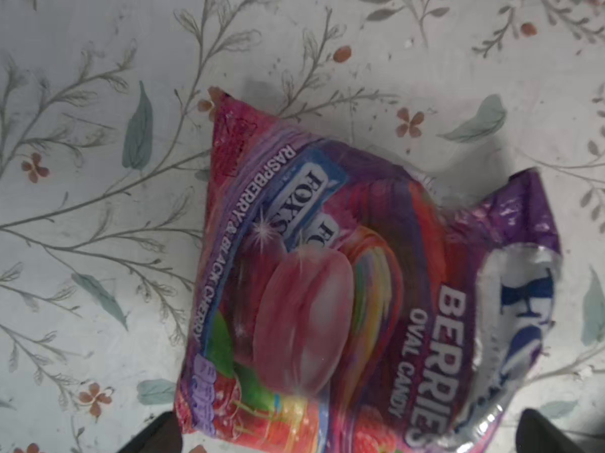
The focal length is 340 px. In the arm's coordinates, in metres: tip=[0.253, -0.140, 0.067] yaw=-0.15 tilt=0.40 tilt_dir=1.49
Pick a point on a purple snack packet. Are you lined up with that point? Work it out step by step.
Purple snack packet: pixel (334, 290)
Where the gripper would land: (347, 407)
Offset right in the picture ~ -0.003 m
Offset up in the picture ~ 0.035 m
Picture right, in the arm's axes = (cos(yaw), sin(yaw)) = (cos(-0.15), sin(-0.15)) = (0.989, -0.149)
Picture up, in the arm's axes = (-sin(yaw), cos(yaw)) = (0.149, 0.989)
Move = offset right * picture right + offset up * picture up = -0.003 * (0.989, -0.149) + 0.035 * (0.149, 0.989) = (0.002, 0.035) m
New position = tip + move = (0.253, -0.140) + (0.002, 0.035) = (0.255, -0.105) m
Length of the move = sqrt(0.002**2 + 0.035**2) = 0.035 m
Lined up (within 0.02 m)? 0.035 >= 0.02, so no
